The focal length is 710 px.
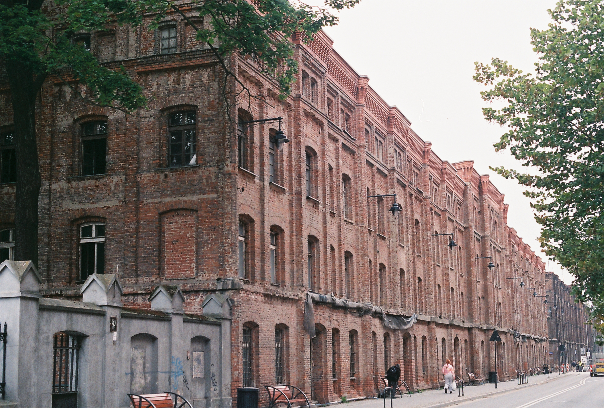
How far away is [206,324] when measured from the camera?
19.5 metres

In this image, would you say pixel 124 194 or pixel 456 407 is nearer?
pixel 124 194

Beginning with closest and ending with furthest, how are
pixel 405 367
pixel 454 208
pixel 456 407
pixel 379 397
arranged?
1. pixel 456 407
2. pixel 379 397
3. pixel 405 367
4. pixel 454 208

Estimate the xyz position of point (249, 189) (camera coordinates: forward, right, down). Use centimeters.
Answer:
(2255, -165, -45)

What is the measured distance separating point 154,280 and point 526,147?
12898mm

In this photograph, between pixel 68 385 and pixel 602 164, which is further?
pixel 602 164

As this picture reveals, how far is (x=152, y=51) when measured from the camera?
22.7 metres

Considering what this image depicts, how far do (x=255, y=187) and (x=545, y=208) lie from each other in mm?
10099

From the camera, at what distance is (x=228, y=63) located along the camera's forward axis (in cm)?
2194

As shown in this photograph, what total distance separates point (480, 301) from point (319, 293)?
34090 millimetres

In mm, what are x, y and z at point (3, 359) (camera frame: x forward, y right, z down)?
(12438, -5200, 2713)

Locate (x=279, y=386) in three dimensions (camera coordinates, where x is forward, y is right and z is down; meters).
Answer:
(21.83, -0.70, 5.58)

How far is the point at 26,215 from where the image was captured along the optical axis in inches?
757

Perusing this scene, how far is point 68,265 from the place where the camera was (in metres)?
22.7

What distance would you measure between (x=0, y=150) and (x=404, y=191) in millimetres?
23119

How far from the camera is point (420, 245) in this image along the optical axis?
142 feet

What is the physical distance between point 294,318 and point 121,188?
7397mm

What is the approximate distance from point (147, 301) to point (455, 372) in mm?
31650

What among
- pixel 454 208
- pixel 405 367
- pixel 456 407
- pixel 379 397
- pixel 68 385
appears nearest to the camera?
pixel 68 385

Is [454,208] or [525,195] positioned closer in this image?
[525,195]

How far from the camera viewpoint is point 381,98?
36562mm

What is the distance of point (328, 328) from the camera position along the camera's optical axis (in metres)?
27.5

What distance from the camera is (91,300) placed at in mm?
15320
